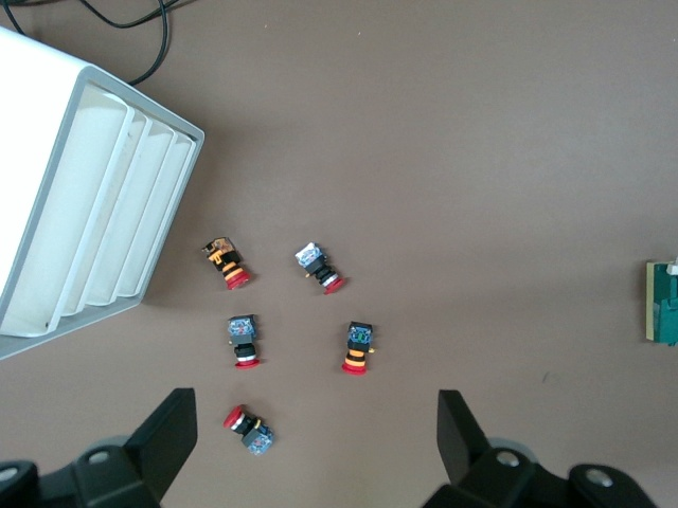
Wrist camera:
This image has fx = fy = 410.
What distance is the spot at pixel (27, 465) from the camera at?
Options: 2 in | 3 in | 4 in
4 in
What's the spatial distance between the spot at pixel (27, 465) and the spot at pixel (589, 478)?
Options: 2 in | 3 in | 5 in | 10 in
5 in
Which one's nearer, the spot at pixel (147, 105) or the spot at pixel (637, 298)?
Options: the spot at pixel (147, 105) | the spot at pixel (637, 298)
the spot at pixel (147, 105)
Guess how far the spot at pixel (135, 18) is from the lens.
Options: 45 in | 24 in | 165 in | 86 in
24 in
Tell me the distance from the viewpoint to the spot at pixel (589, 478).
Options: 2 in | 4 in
4 in
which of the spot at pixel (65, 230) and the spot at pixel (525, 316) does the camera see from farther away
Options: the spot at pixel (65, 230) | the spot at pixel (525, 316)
the spot at pixel (525, 316)
